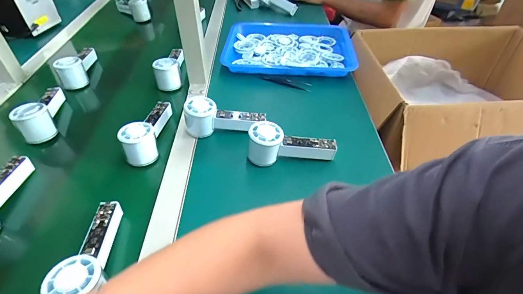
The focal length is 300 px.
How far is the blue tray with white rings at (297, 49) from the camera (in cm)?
79.6
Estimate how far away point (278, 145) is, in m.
0.498
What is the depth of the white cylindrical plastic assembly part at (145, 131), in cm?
55.1
